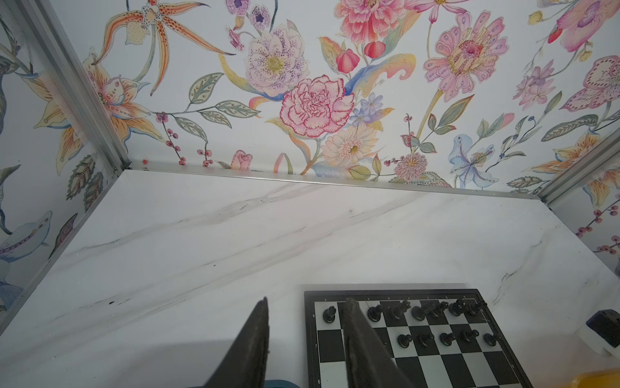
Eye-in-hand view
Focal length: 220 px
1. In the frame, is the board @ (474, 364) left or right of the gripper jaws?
right
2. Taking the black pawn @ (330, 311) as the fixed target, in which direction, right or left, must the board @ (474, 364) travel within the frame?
left
